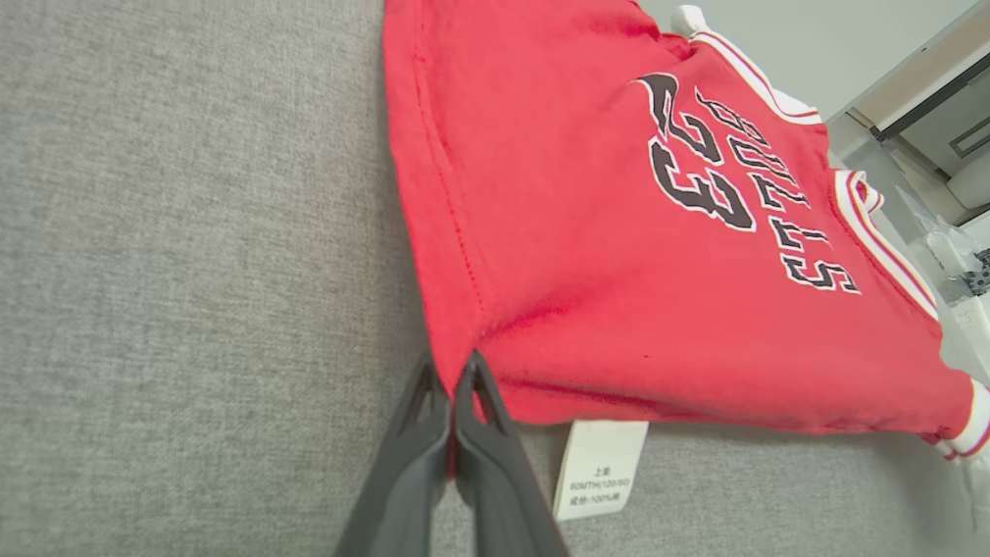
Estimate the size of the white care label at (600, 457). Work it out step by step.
Physical size ≈ 3.0 cm
Endpoints: (585, 517), (610, 421)
Size in pixels = √((610 - 585)² + (517 - 421)²) = 99 px
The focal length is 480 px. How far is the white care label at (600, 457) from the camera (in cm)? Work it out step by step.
Distance = focal length · physical size / size in pixels = 480 · 3.0 / 99 = 14.5 cm
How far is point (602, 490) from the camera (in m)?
0.144
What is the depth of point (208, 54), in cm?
14.0
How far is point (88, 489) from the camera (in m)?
0.091
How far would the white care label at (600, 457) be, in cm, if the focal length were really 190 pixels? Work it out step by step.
Distance = focal length · physical size / size in pixels = 190 · 3.0 / 99 = 5.8 cm
